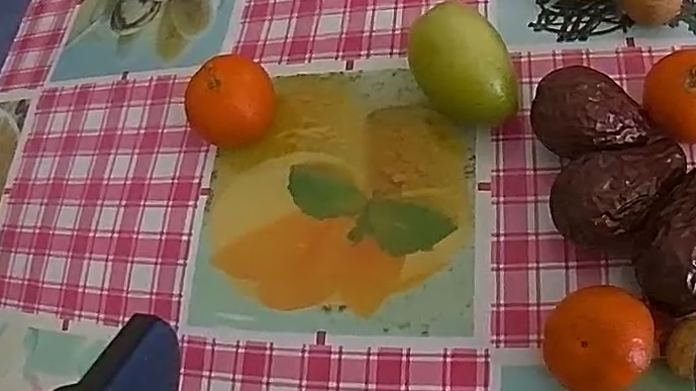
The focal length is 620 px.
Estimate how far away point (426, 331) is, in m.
0.214
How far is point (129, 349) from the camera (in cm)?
8.7
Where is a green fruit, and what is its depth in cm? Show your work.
Pixel: (458, 53)
Opposite edges: (435, 5), (486, 124)
Apparent size = √((486 − 435)² + (124 − 5)²) = 129 px
Physical size ≈ 4.9 cm
Distance from the camera = focal length × physical size ÷ apparent size = 620 × 4.9 ÷ 129 = 23.6 cm
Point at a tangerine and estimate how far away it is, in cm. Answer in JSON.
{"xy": [598, 345], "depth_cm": 17.7}
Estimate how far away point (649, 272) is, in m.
0.186
